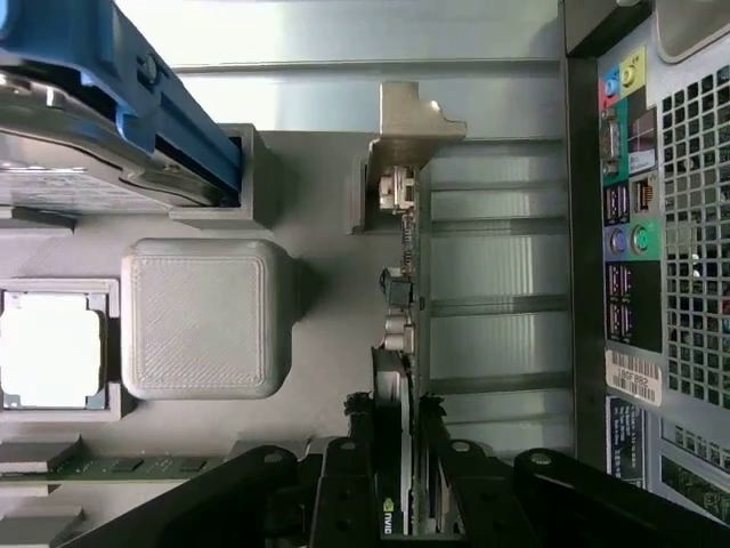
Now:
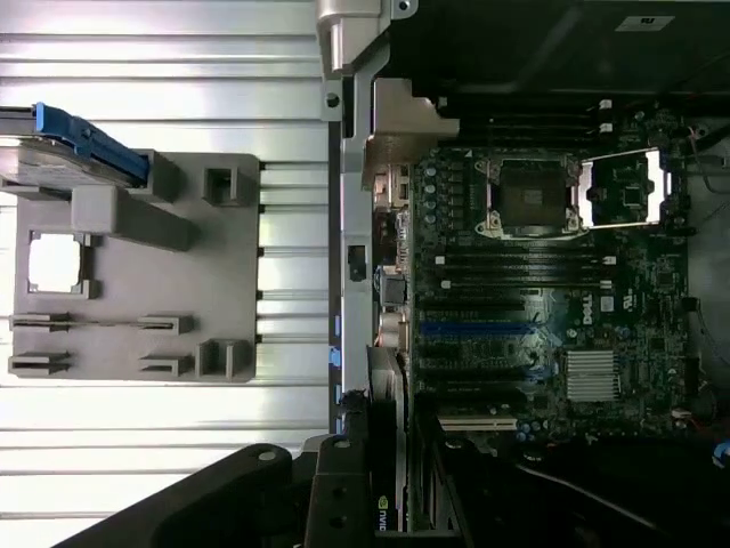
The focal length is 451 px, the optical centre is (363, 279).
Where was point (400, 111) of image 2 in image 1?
moved
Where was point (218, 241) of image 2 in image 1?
[360, 299]
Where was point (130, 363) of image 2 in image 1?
hidden
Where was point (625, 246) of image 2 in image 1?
out of view
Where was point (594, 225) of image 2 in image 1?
out of view
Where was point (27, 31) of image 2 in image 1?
out of view
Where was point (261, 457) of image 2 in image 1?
on the gripper
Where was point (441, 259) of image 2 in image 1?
out of view
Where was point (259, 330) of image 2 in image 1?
hidden
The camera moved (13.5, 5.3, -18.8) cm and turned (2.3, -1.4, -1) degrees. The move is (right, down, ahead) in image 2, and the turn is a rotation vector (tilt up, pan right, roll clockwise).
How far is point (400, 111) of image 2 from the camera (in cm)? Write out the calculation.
In image 1: it moved, so can't triangulate
Depth by eye ≈ 11.9 cm
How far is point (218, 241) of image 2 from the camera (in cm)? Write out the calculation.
In image 1: (360, 299)
Lens distortion: small
Without the rotation = (360, 299) rotated by (-2.3, 1.4, 1) degrees = (371, 317)
Parallax in x = 371 − 218 = 153 px
Pixels from centre = 371 − 363 = 8 px
Depth = (focal length × move right − pixels from centre × move ahead) ÷ parallax = (451 × 13.5 − 8 × (-18.8)) ÷ 153 = (6088.5 − (-150.4)) ÷ 153 = 6238.9 ÷ 153 = 40.8 cm
